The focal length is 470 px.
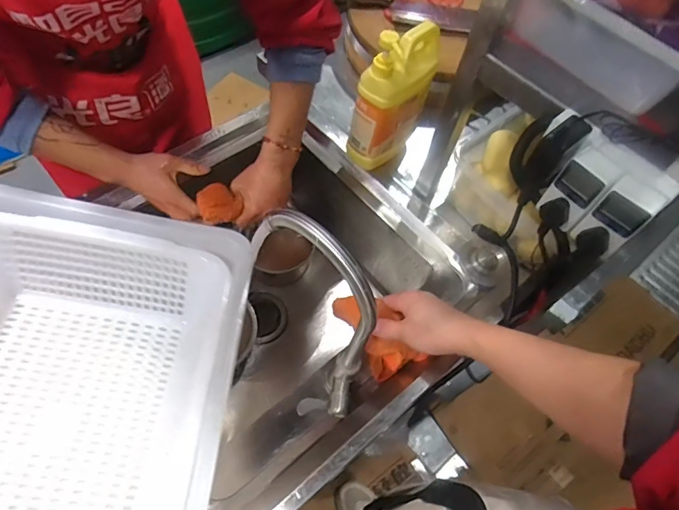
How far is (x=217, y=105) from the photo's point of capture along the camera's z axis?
6.819 feet

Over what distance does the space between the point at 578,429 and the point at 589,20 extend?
43.0 cm

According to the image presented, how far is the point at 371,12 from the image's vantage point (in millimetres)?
985

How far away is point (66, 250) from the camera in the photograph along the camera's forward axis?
2.043 feet

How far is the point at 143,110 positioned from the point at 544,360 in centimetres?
73.9

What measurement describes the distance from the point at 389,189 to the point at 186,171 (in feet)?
1.164

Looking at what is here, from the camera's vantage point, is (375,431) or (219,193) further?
(219,193)

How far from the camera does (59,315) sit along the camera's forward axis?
0.651 metres

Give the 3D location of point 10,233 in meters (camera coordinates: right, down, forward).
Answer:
(-0.427, -0.028, 0.595)

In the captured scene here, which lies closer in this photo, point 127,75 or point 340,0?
point 127,75

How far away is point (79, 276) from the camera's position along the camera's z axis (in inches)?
25.60

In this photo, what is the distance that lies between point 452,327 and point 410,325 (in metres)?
0.049

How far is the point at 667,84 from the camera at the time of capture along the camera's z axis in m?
0.513

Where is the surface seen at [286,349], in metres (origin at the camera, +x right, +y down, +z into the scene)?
(-0.108, 0.192, 0.949)

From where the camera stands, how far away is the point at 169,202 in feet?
2.335

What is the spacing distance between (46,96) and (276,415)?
2.038ft

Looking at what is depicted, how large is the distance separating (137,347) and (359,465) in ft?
3.115

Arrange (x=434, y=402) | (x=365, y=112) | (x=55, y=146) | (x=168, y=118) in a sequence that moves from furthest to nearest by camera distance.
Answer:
(x=434, y=402), (x=168, y=118), (x=365, y=112), (x=55, y=146)

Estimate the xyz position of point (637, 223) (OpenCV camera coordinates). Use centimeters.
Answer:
(30.5, -3.2, 49.2)

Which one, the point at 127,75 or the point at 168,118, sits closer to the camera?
the point at 127,75

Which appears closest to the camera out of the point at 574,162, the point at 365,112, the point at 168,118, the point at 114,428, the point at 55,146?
the point at 574,162

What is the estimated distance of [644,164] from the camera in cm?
50.6

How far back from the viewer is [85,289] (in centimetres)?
66.2
